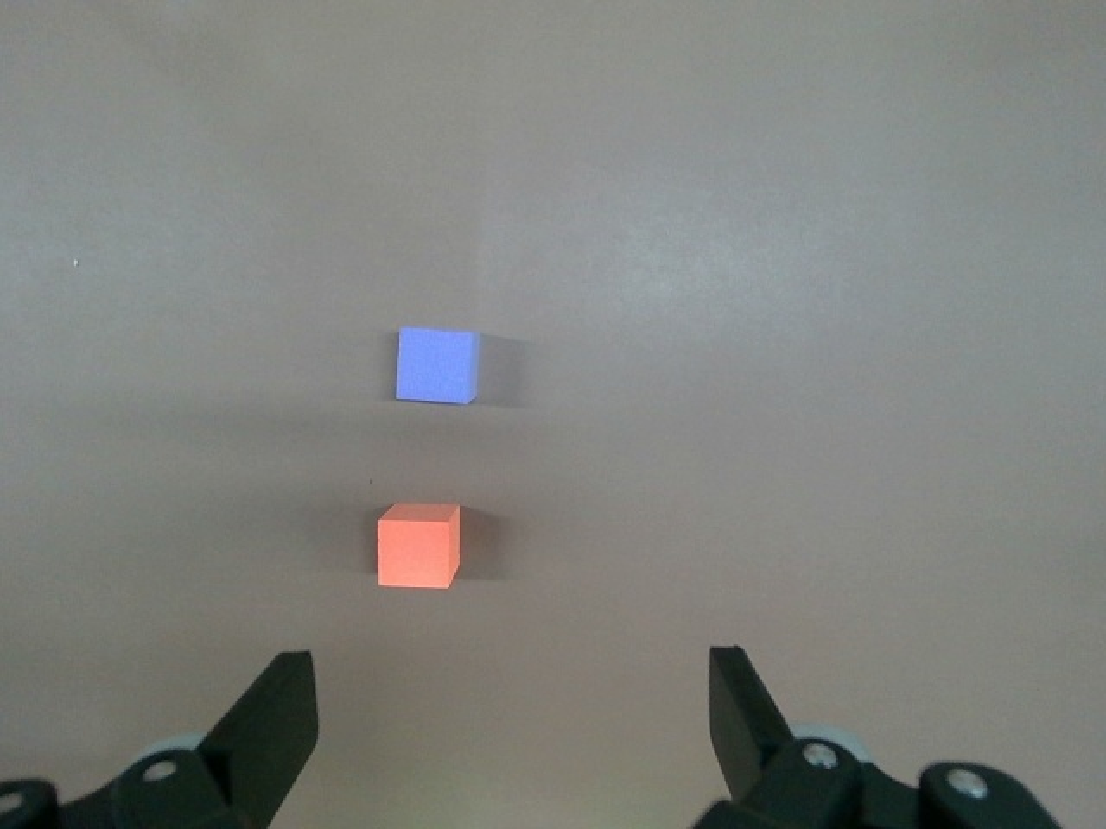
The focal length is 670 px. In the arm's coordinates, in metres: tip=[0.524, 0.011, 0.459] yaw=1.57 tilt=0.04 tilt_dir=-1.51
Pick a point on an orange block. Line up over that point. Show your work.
Orange block: pixel (417, 534)
Spot straight below the gripper: (560, 422)
Gap right in the image: about -0.123 m
Gap up in the image: about -0.089 m
Image right, in the arm's axes = (cos(yaw), sin(yaw)) = (cos(1.57), sin(1.57)) = (0.001, 1.000)
Image up, in the arm's axes = (-sin(yaw), cos(yaw)) = (-1.000, 0.001)
Move = gap right * image right + gap up * image up = -0.123 * (0.001, 1.000) + (-0.089) * (-1.000, 0.001) = (0.089, -0.123) m
Goal = tip + move = (0.524, 0.011) + (0.089, -0.123) = (0.613, -0.112) m
Distance to move = sqrt(0.089^2 + (-0.123)^2) = 0.152 m
Lined up already (within 0.02 m)? 0.152 >= 0.02, so no
